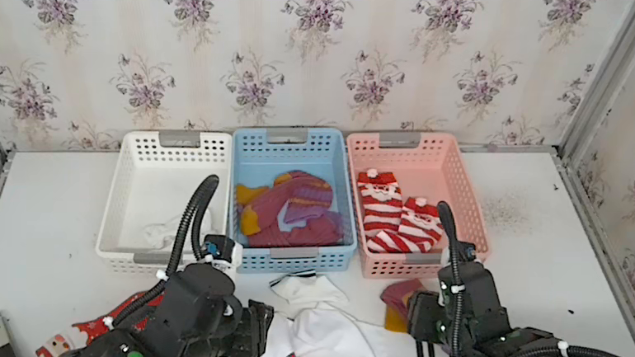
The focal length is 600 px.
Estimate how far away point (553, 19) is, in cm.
105.7
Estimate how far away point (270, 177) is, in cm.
116.3
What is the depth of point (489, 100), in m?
1.19
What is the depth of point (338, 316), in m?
0.97
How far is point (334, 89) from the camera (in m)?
1.16
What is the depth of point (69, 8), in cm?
102.5
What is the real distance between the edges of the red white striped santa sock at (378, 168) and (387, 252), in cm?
19.7
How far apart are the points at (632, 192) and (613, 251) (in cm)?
11.8
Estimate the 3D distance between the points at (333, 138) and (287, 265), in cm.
28.2
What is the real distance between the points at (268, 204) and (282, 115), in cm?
21.1
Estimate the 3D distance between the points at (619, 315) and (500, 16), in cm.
54.4
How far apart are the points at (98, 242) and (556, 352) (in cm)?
67.8
